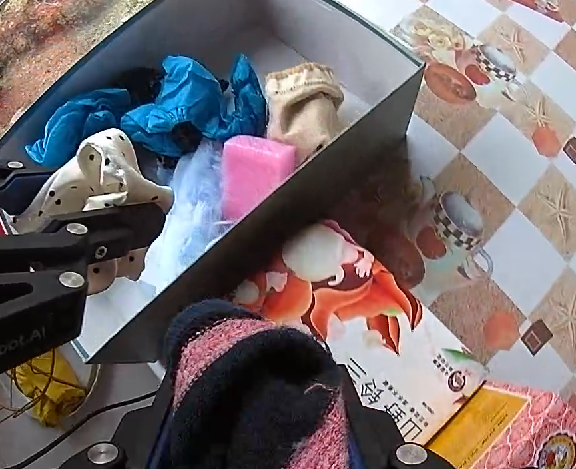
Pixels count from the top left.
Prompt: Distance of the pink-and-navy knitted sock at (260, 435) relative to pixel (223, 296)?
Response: 6.9 in

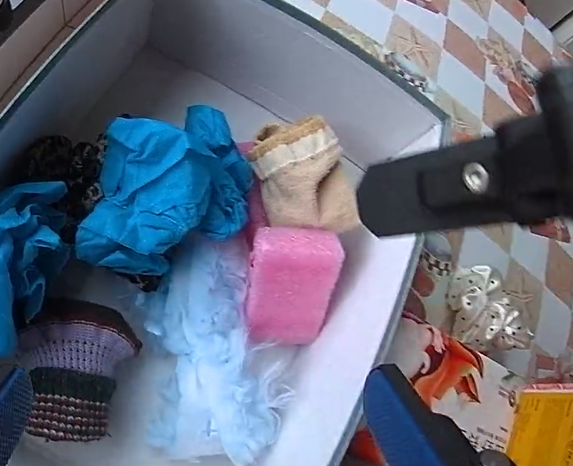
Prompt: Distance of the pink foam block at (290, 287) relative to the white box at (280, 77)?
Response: 5.7 in

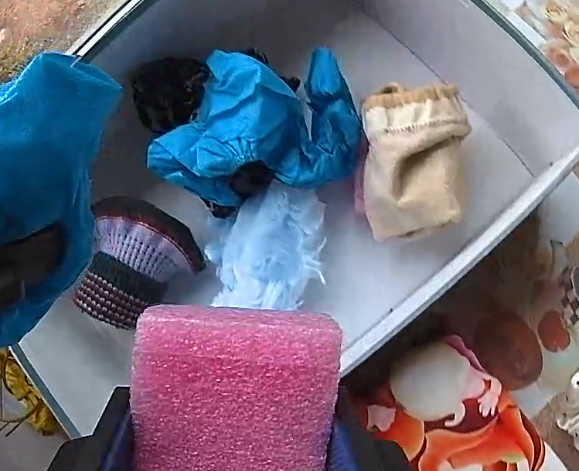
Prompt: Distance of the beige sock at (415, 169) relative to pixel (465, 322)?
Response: 4.1 in

